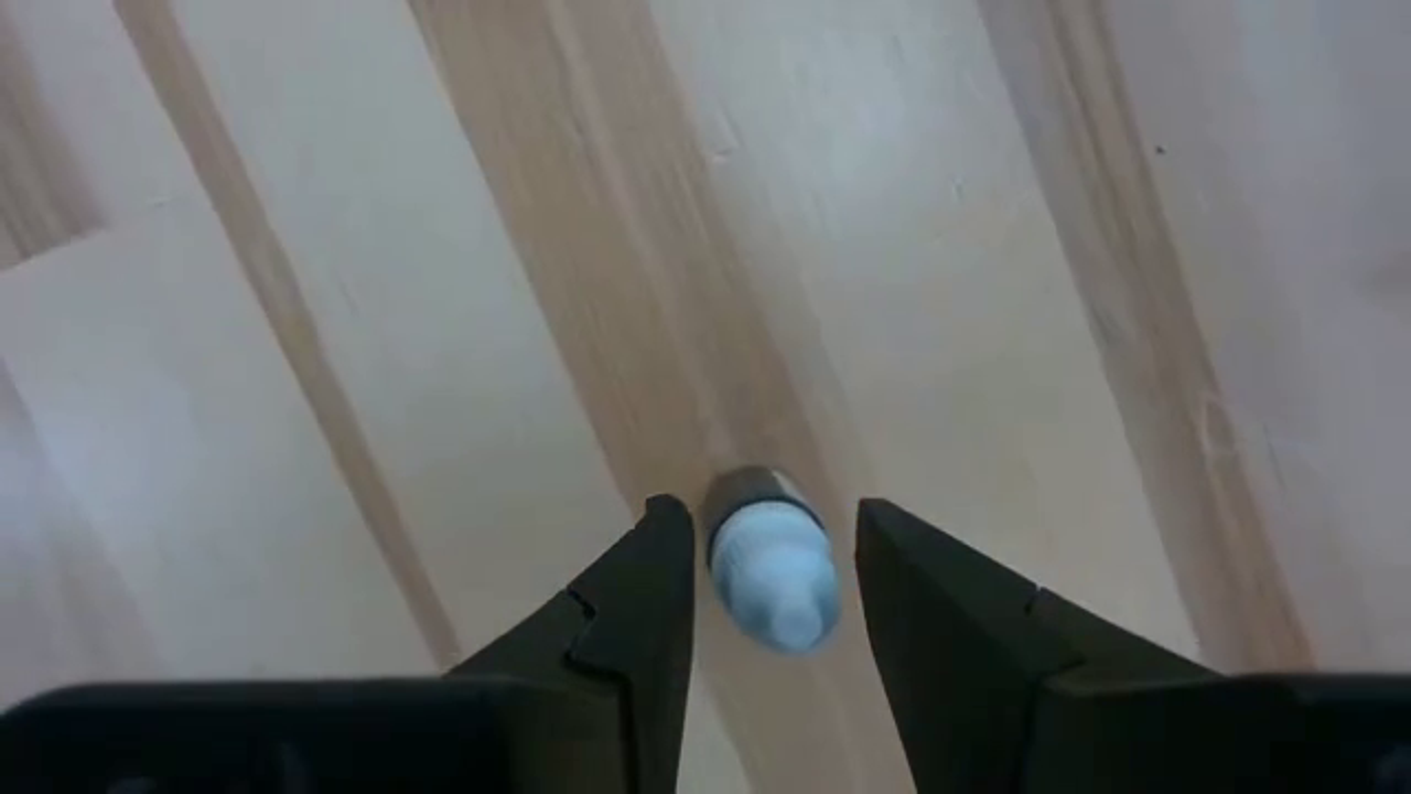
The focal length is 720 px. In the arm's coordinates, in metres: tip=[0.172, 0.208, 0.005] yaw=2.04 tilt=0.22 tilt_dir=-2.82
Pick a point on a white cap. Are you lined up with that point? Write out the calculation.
White cap: pixel (772, 561)
Spot straight below the gripper: (777, 523)
Error right in the image ≈ -0.002 m
Error up in the image ≈ -0.001 m
Image right, in the arm's axes = (cos(yaw), sin(yaw)) = (cos(2.04), sin(2.04)) = (-0.452, 0.892)
Image up, in the arm's axes = (-sin(yaw), cos(yaw)) = (-0.892, -0.452)
Move = error right · image right + error up · image up = -0.002 · (-0.452, 0.892) + (-0.001) · (-0.892, -0.452) = (0.002, -0.001) m
Target = tip + move = (0.172, 0.208) + (0.002, -0.001) = (0.174, 0.207) m
Distance to move = √(0.002² + (-0.001)²) = 0.002 m
Lined up (within 0.02 m)? 0.002 < 0.02, so yes
